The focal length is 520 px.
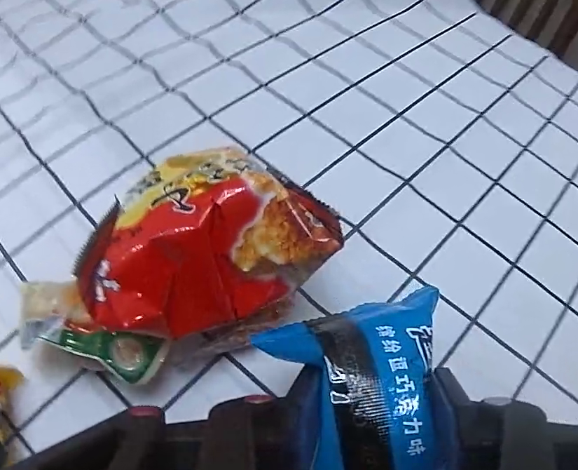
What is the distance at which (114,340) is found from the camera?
0.604ft

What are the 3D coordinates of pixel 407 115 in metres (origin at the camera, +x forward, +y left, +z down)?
(0.321, -0.074, -0.077)

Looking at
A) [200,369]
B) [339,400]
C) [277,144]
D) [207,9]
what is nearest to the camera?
[339,400]

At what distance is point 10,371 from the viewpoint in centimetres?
18.9

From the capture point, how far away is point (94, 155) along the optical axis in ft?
0.91

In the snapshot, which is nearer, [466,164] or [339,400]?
[339,400]

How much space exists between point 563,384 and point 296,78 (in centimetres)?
24.2

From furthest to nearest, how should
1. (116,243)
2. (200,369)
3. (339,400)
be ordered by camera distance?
(200,369) → (116,243) → (339,400)

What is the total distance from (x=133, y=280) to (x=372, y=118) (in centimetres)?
19.7

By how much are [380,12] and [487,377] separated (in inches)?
11.80

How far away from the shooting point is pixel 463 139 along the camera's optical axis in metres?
0.31

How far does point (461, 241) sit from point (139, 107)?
202 mm

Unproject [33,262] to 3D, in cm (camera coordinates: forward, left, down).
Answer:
(23.5, 12.7, 1.2)

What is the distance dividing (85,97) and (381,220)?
19.5 centimetres

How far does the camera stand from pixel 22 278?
0.754 feet

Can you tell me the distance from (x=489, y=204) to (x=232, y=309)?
170 mm

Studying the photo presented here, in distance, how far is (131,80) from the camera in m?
0.32

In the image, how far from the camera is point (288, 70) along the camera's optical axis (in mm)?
334

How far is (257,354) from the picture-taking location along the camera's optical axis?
0.724ft

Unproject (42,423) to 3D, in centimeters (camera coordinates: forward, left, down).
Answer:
(19.2, 10.7, 7.6)

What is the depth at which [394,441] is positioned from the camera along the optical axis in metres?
0.12

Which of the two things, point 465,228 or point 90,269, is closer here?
point 90,269

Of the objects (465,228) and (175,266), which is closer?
(175,266)
